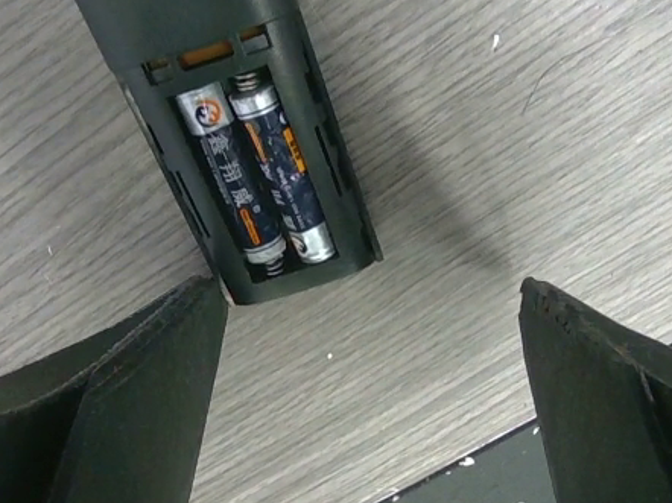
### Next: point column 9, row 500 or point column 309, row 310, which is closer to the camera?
point column 9, row 500

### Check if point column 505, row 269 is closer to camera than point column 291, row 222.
no

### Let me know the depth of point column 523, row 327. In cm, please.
14

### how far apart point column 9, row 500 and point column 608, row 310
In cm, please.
15

